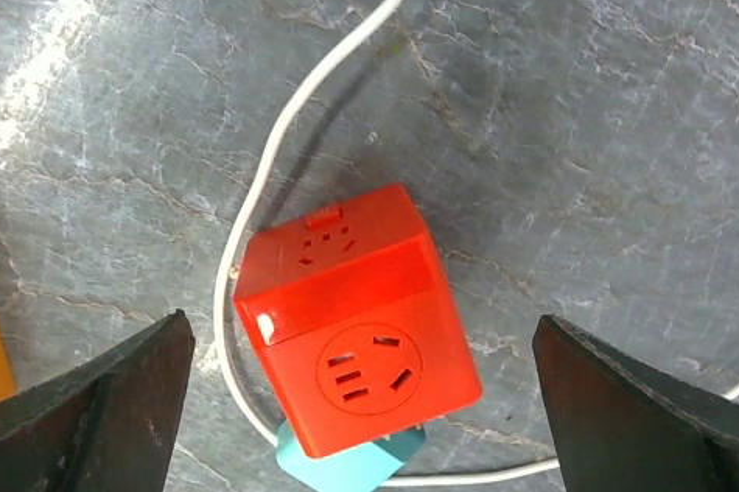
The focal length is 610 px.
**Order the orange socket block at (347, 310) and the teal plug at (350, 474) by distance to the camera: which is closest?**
The orange socket block.

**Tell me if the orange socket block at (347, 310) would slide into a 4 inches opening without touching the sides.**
Yep.

